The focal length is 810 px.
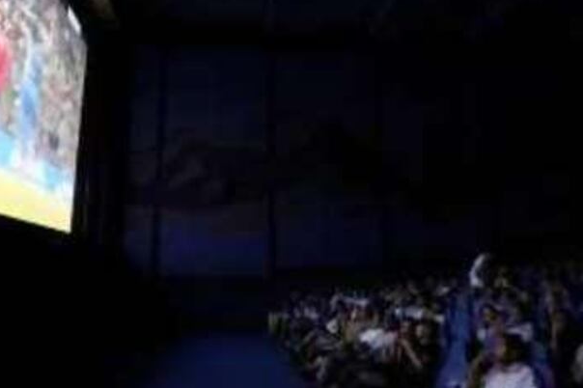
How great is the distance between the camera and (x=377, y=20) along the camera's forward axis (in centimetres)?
1341

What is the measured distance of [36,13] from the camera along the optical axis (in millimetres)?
6981

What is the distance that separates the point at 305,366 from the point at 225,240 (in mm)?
5980

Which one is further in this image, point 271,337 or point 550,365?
point 271,337

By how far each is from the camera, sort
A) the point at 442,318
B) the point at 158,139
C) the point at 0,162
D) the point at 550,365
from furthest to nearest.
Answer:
the point at 158,139 > the point at 442,318 > the point at 0,162 > the point at 550,365

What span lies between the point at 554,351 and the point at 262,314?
345 inches

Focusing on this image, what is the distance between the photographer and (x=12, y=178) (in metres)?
6.12

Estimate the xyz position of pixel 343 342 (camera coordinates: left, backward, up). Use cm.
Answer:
(-47, -738, -135)

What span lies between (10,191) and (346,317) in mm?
4264

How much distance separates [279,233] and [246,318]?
1.51m

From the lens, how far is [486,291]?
7.74m

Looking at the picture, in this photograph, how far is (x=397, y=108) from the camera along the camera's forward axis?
14034 millimetres

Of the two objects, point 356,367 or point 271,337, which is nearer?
point 356,367

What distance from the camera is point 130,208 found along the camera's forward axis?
13469 mm

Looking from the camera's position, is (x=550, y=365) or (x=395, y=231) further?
(x=395, y=231)

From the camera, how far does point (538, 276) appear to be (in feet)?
31.3

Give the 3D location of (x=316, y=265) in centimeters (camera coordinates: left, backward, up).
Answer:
(-41, -1361, -121)

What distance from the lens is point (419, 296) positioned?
27.9 ft

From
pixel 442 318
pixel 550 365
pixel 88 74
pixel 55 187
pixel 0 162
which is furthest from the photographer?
pixel 88 74

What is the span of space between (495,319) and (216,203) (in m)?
8.78

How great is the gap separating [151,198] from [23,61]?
7.29 metres

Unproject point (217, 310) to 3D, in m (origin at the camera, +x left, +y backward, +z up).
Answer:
(1.22, -13.42, -1.93)

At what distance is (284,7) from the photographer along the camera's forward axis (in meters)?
12.7
